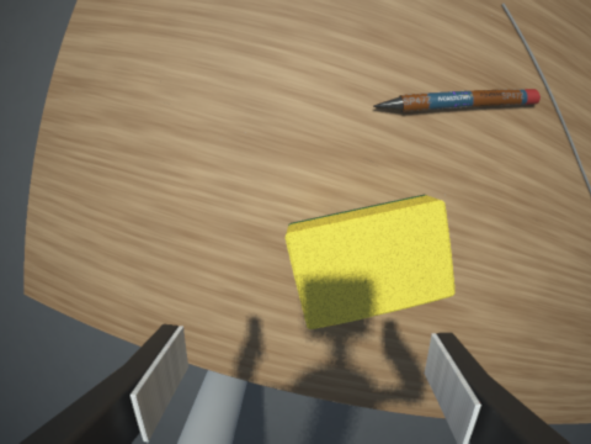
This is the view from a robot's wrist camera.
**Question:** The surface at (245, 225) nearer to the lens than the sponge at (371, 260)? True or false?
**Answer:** False.

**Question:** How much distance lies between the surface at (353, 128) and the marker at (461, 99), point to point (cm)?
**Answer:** 8.3 cm.

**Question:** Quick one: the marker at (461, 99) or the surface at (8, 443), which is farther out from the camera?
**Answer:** The surface at (8, 443).

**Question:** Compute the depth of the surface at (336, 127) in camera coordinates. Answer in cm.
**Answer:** 25.3 cm.

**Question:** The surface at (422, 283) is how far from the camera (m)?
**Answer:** 0.232 m.

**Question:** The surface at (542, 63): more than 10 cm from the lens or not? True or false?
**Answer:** True.

